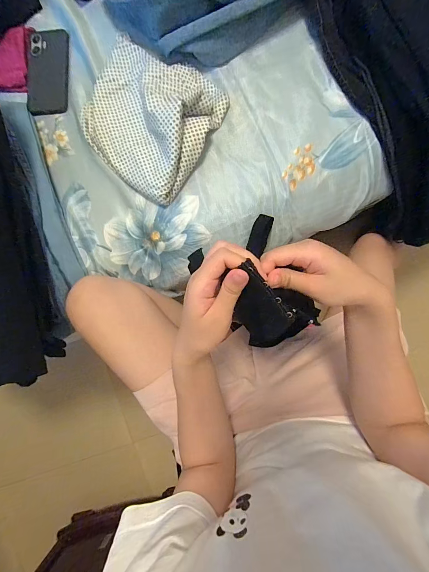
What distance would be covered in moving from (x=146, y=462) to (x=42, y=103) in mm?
1107

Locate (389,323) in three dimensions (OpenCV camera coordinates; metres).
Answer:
(0.177, 0.038, 0.279)

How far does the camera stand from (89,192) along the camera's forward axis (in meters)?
0.519

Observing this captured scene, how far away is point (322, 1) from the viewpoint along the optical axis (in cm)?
44.7

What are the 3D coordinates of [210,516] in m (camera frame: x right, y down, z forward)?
(-0.004, 0.236, 0.282)

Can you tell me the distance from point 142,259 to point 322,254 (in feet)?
1.156

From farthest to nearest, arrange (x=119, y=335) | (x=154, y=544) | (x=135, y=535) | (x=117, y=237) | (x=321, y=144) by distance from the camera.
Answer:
(x=117, y=237), (x=321, y=144), (x=119, y=335), (x=135, y=535), (x=154, y=544)

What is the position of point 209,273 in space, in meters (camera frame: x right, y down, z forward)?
(-0.004, -0.011, 0.241)

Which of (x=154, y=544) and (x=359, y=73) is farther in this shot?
(x=359, y=73)

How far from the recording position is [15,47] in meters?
0.546

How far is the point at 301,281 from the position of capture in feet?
0.871

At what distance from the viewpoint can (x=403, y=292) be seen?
987 millimetres

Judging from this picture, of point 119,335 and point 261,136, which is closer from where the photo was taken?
point 119,335

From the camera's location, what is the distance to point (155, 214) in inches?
19.54

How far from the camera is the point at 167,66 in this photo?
486 millimetres

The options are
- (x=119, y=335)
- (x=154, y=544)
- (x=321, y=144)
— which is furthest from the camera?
(x=321, y=144)

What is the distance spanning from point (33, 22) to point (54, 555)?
138.7 centimetres

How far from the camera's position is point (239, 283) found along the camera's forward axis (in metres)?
0.238

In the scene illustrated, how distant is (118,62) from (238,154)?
0.910 ft

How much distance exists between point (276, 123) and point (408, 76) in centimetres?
18.9

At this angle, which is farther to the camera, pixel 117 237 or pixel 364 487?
pixel 117 237

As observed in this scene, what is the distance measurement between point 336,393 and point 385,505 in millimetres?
184

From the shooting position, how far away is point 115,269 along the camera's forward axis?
0.521m
